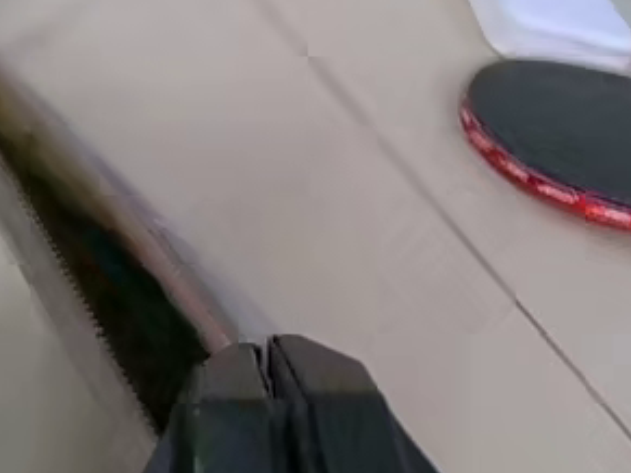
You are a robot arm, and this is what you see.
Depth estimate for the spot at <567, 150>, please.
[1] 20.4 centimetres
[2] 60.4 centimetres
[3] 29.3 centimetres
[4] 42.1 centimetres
4
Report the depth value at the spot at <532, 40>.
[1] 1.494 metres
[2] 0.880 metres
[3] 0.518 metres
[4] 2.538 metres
3
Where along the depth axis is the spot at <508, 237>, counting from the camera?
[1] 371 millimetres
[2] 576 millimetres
1
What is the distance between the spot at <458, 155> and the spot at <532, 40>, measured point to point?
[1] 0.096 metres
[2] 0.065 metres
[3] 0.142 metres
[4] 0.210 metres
3
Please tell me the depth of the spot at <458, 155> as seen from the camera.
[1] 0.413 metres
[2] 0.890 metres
1
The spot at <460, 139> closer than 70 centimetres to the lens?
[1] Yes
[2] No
1
